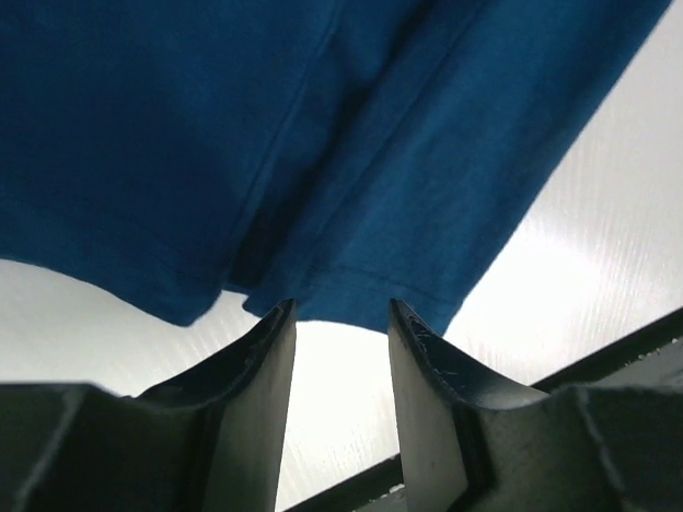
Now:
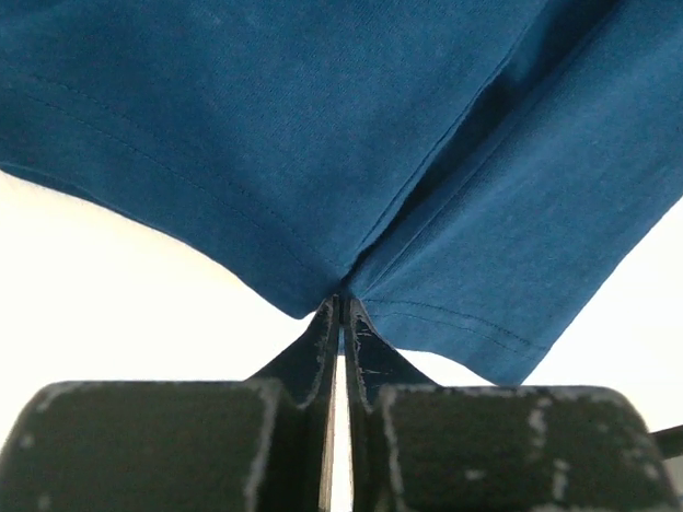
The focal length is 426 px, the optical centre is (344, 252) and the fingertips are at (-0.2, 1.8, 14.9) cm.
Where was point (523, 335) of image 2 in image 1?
[449, 298]
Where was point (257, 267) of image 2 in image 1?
[127, 278]
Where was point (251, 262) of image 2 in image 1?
[119, 274]
